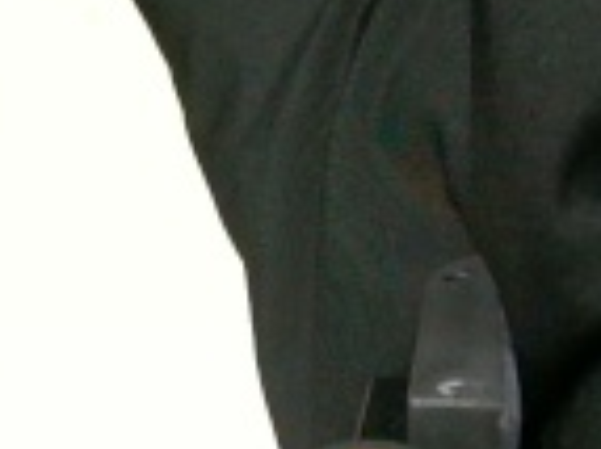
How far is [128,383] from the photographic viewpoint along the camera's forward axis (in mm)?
362

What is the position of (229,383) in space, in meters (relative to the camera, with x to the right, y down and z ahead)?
(-0.025, 0.061, 0.359)

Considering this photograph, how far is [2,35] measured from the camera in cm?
42.7

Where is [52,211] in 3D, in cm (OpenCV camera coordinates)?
(-9.5, -0.4, 39.3)

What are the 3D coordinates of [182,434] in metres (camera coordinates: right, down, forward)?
(-0.042, 0.078, 0.353)

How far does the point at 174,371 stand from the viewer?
36.3cm

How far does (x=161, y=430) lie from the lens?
0.354m

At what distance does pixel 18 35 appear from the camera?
0.427m

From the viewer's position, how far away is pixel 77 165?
1.314 ft

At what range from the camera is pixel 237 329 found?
36.8 cm

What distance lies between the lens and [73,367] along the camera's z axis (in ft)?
1.200

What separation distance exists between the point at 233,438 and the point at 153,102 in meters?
0.150

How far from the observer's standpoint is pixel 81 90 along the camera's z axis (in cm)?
41.5
